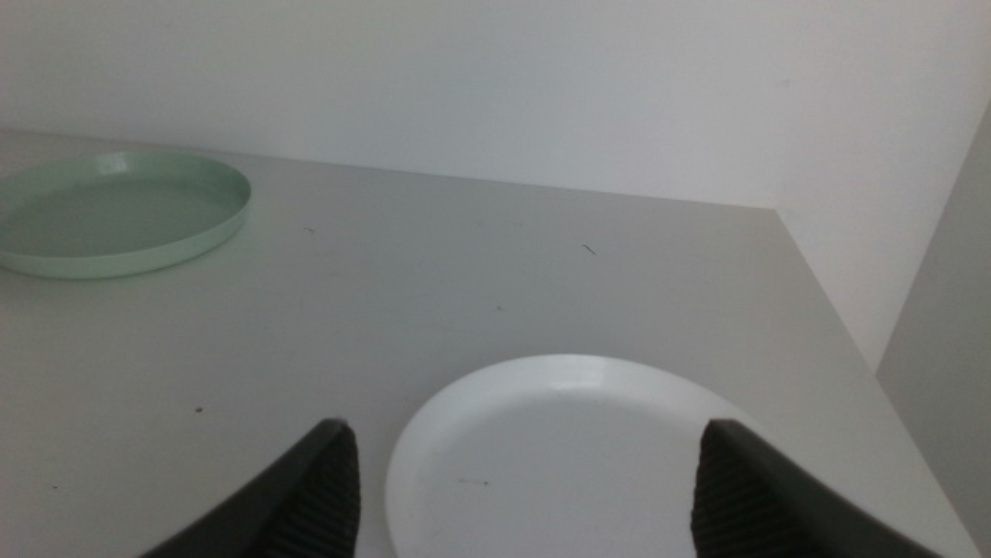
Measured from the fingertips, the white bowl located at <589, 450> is 24.7 cm away.
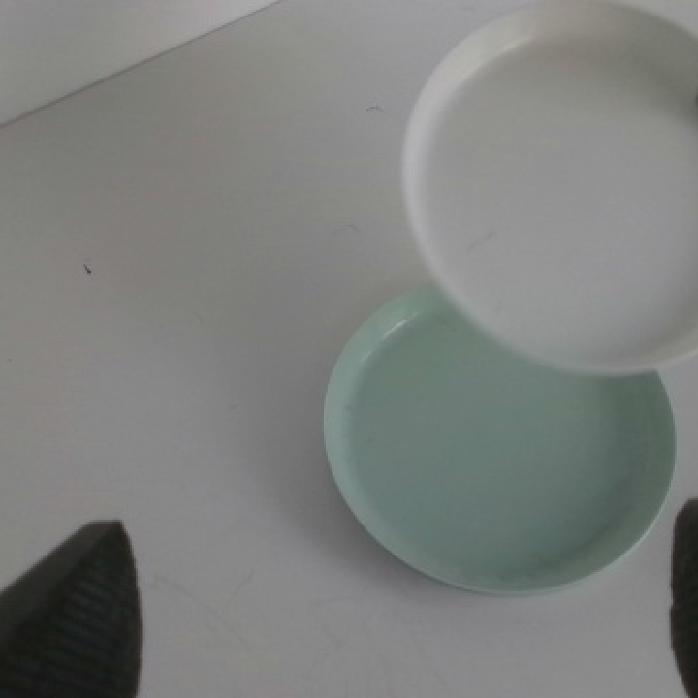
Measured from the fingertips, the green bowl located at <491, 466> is 37.4 cm away.
